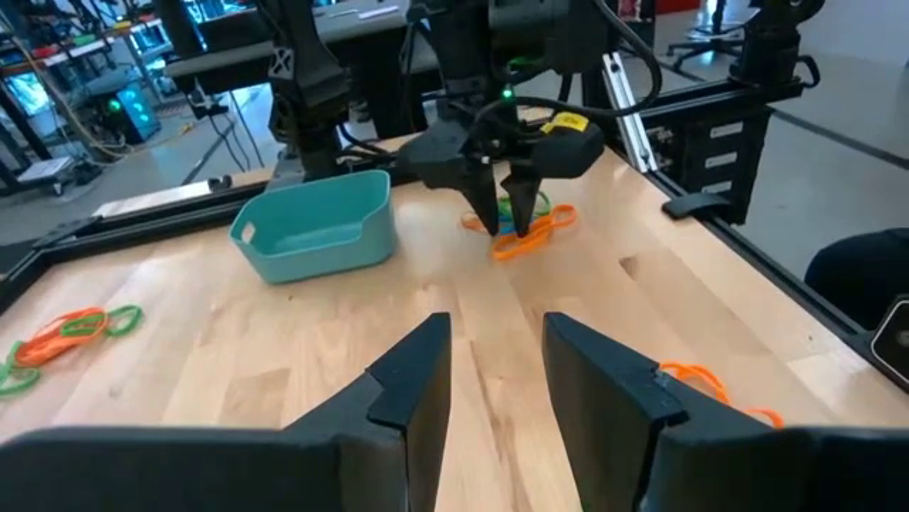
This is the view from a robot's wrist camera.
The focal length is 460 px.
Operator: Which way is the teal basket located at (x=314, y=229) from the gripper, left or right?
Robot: Left
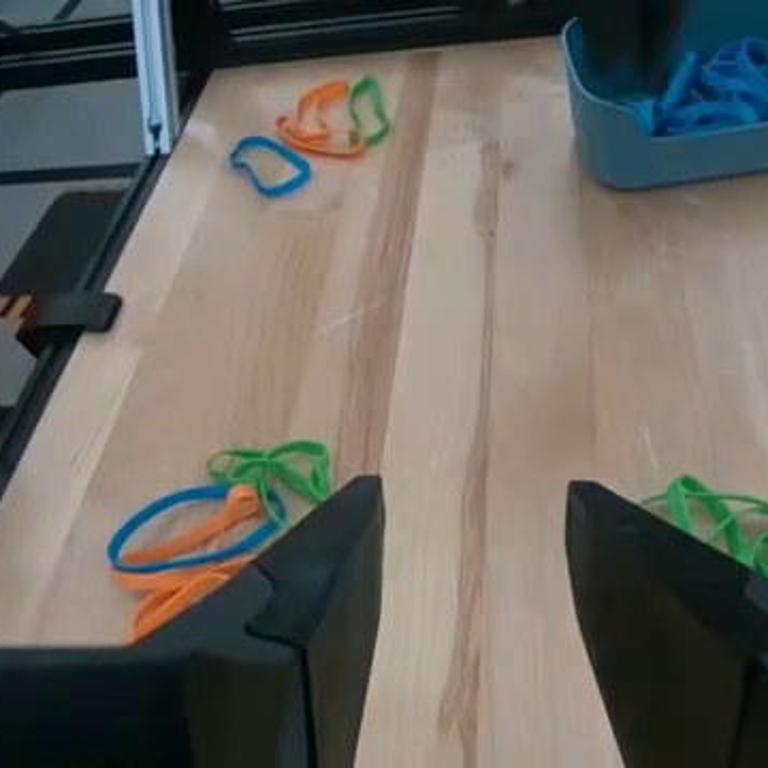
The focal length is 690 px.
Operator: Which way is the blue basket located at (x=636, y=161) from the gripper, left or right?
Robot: Right
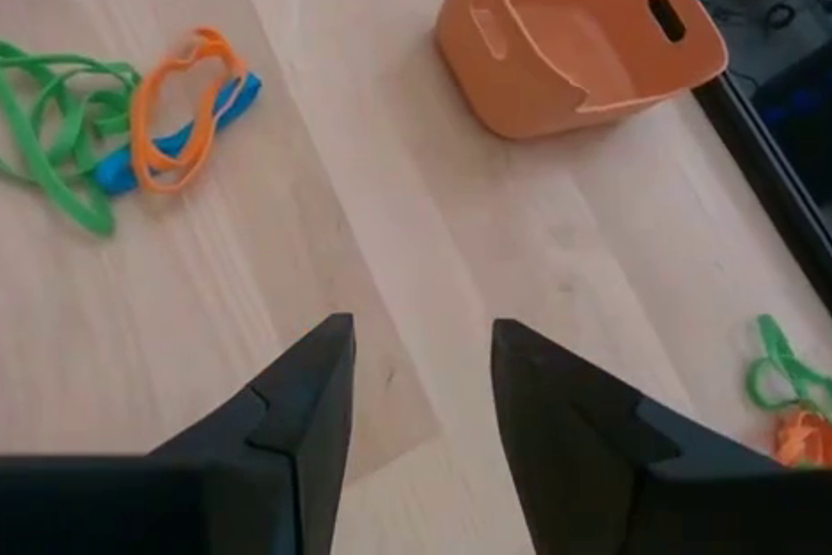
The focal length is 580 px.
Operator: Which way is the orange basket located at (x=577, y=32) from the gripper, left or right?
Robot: Right
